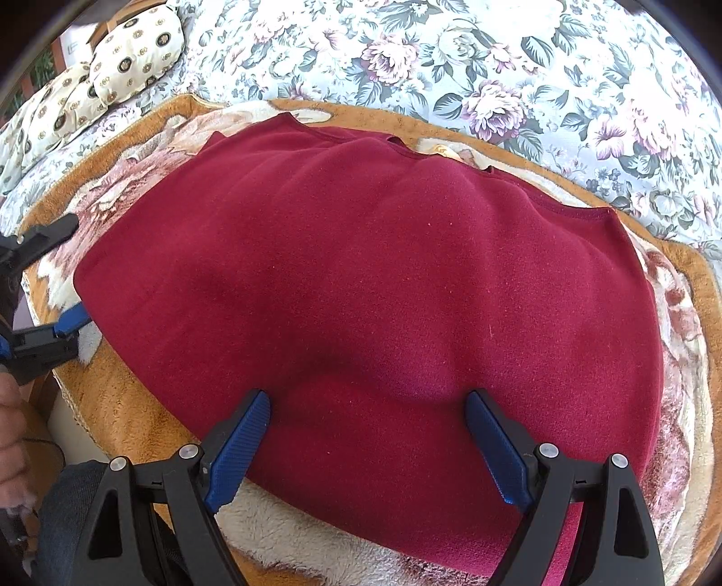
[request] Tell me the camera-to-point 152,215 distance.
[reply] The range from the camera to point 152,215 is 14.6 cm.
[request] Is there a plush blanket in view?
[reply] yes
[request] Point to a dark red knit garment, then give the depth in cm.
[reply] 369,279, 11.7 cm
